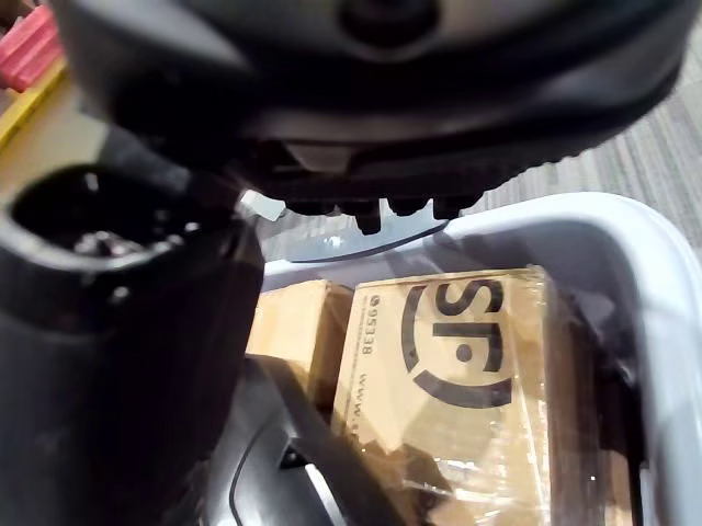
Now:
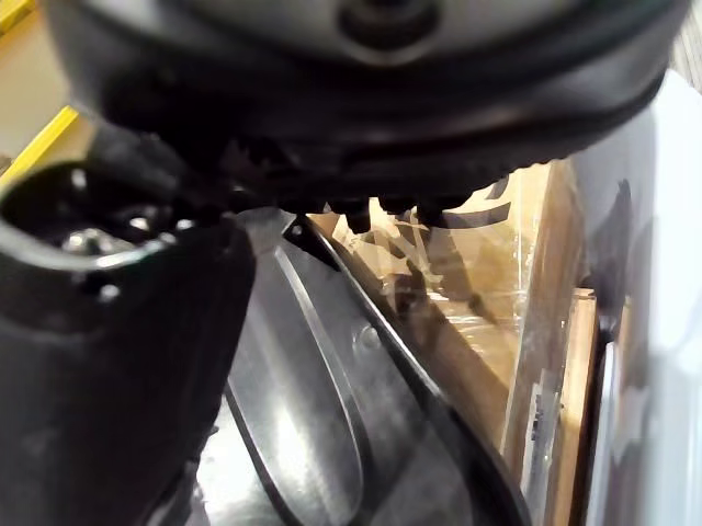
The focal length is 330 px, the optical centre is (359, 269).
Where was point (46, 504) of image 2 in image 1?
on the gripper
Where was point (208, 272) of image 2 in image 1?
on the gripper
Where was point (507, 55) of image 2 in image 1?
on the gripper
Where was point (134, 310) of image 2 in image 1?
on the gripper
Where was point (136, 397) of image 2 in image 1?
on the gripper
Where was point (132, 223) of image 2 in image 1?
moved
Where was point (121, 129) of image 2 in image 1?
on the gripper
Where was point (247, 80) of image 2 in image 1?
on the gripper
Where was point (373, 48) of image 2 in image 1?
on the gripper
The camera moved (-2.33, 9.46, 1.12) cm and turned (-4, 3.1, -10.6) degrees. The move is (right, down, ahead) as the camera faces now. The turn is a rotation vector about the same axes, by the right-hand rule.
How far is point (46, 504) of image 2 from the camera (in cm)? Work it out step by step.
Match in image 1: it moves with the camera, so can't triangulate
Depth by eye ≈ 4.4 cm
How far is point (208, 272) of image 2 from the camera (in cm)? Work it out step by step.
Match in image 1: it moves with the camera, so can't triangulate
Depth by eye ≈ 5.5 cm
